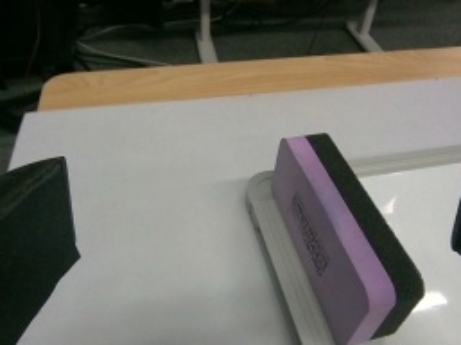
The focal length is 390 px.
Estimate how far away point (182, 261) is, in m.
0.23
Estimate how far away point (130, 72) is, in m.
0.42
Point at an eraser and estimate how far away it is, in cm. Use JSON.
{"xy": [361, 272], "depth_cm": 16.4}
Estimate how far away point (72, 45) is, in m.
1.57
